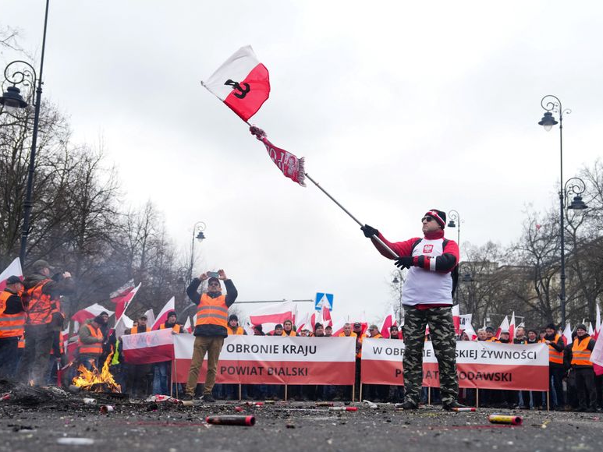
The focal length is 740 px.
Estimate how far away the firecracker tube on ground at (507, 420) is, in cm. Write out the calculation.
Endpoints: (488, 418), (522, 420)
Physical size: about 31.5 cm
Apparent size = sqrt((522 - 488)^2 + (420 - 418)^2) = 34 px
Depth = focal length * physical size / apparent size = 740 * 31.5 / 34 = 685.6 cm
